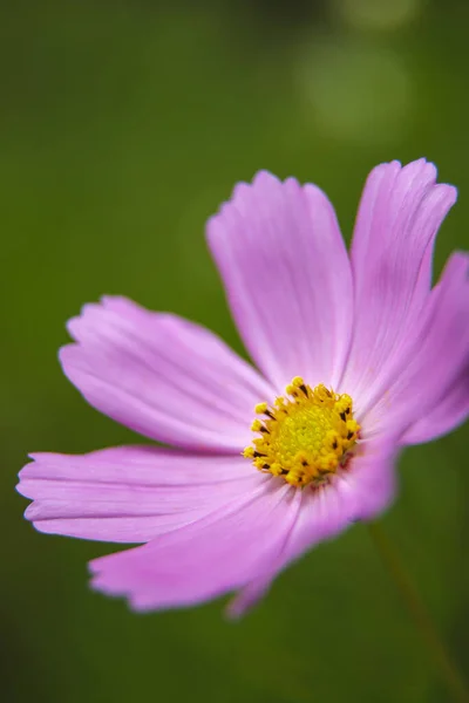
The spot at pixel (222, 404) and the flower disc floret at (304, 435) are 1.6 centimeters apart.
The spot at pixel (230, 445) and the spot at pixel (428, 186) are 4.3 centimeters apart.
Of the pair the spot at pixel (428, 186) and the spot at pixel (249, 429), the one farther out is the spot at pixel (249, 429).
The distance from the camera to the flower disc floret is 16.0 centimeters.
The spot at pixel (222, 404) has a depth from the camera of 17.2 centimeters.
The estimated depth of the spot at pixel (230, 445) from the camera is 16.7 centimeters.
